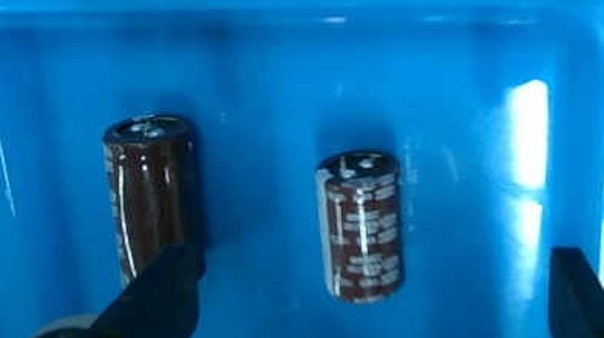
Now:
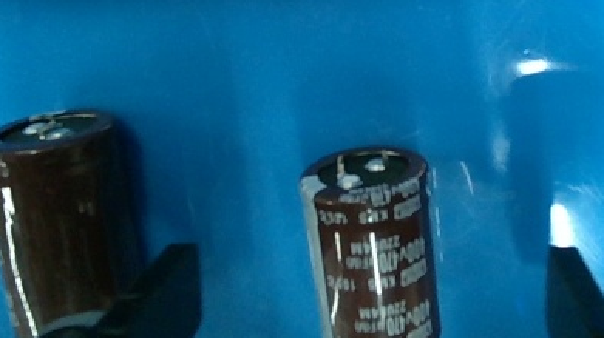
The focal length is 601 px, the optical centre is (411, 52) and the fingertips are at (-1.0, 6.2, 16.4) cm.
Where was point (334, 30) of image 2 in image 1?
[342, 70]
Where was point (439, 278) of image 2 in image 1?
[405, 240]
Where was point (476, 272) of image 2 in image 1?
[433, 239]
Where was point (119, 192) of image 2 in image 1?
[190, 173]
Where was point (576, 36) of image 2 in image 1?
[507, 83]
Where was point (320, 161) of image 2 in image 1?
[329, 158]
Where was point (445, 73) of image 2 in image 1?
[417, 102]
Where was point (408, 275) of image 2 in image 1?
[384, 237]
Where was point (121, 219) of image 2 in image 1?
[190, 190]
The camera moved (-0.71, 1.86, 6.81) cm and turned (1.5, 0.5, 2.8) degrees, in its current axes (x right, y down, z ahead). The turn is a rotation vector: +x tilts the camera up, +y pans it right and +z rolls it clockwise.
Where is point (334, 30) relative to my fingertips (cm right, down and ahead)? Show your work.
Same point in image 1: (342, 70)
Lens distortion: small
Without the rotation = (342, 70) rotated by (-1.5, -0.5, -2.8) degrees = (338, 89)
Parallax in y = 89 − 30 = 59 px
Pixels from centre = 89 − 52 = 37 px
Depth = (focal length × move down − pixels from centre × move ahead) / parallax = (601 × 1.86 − 37 × 6.81) / 59 = (1117.86 − 251.97) / 59 = 865.89 / 59 = 14.7 cm
Right of the camera = (x − centre x) × depth / focal length = (334 − 411) × 14.7 / 601 = -1.9 cm
Down from the camera = (y − centre y) × depth / focal length = (30 − 52) × 14.7 / 601 = -0.5 cm
Offset = (right, down, depth) − fingertips = (-1.9, -0.5, 14.7) − (-1.0, 6.2, 16.4) = (-0.9, -6.7, -1.7) cm
Would closing now pinch that exact spot? no
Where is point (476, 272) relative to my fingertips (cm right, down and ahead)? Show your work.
Same point in image 1: (433, 239)
Lens distortion: small
Without the rotation = (433, 239) rotated by (-1.5, -0.5, -2.8) degrees = (437, 255)
Parallax in x = 437 − 476 = -39 px
Pixels from centre = 437 − 411 = 26 px
Depth = (focal length × move right − pixels from centre × move ahead) / parallax = (601 × (-0.71) − 26 × 6.81) / (-39) = (-426.71 − 177.06) / (-39) = -603.77 / (-39) = 15.5 cm
Right of the camera = (x − centre x) × depth / focal length = (476 − 411) × 15.5 / 601 = 1.7 cm
Down from the camera = (y − centre y) × depth / focal length = (272 − 52) × 15.5 / 601 = 5.7 cm
Offset = (right, down, depth) − fingertips = (1.7, 5.7, 15.5) − (-1.0, 6.2, 16.4) = (2.7, -0.5, -0.9) cm
Would closing now pinch that exact spot? maybe
